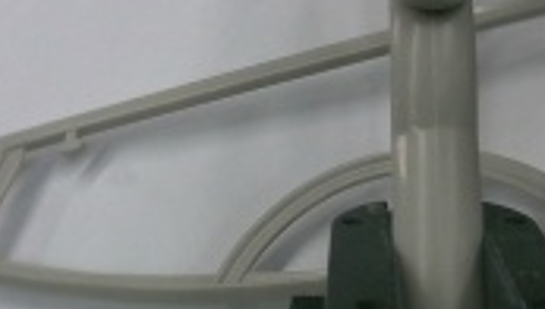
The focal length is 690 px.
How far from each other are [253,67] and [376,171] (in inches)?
3.10

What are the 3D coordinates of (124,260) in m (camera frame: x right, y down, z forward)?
(-0.053, 0.039, 0.257)

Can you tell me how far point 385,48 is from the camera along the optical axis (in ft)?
0.930

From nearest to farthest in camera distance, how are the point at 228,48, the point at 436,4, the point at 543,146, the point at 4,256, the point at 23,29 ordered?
1. the point at 436,4
2. the point at 543,146
3. the point at 4,256
4. the point at 228,48
5. the point at 23,29

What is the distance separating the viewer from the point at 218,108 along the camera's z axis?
0.961 feet

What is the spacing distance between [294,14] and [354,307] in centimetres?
25.1

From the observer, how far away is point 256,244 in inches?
9.53

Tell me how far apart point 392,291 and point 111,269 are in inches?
7.41

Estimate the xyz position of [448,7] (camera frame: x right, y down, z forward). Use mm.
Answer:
(31, -25, 117)

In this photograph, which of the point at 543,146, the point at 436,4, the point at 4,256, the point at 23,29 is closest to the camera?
the point at 436,4

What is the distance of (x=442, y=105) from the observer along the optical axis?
0.113 meters

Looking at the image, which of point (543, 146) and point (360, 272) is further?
point (543, 146)

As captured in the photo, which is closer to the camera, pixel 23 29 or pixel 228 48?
pixel 228 48

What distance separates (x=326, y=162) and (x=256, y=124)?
0.122ft

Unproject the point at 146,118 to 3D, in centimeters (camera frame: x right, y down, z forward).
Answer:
(-5.1, -1.5, 30.1)

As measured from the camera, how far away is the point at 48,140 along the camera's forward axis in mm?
302

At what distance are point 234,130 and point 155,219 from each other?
0.156 feet

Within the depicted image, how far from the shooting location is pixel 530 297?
0.075m

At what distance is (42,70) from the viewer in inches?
13.36

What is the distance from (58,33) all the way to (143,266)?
15.1 cm

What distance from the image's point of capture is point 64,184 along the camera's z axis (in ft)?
0.950

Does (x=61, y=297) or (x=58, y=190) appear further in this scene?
(x=58, y=190)

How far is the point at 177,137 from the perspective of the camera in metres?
0.290
